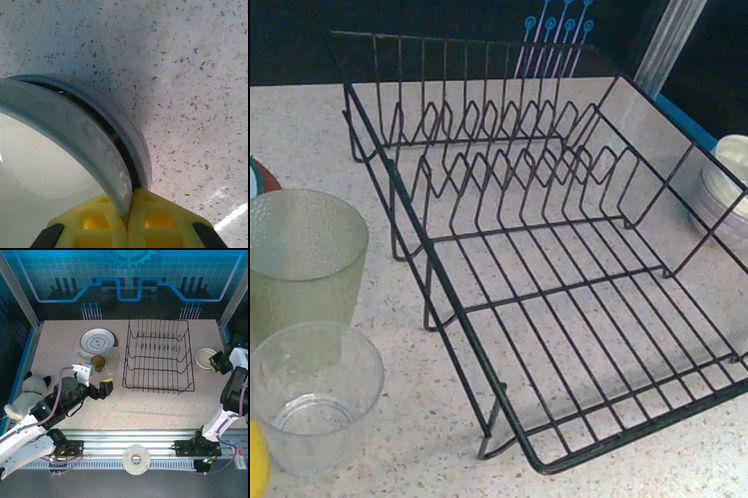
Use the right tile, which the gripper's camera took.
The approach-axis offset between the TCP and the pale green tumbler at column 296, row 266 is 22 cm.
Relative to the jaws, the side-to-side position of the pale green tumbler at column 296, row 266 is 14 cm to the left.
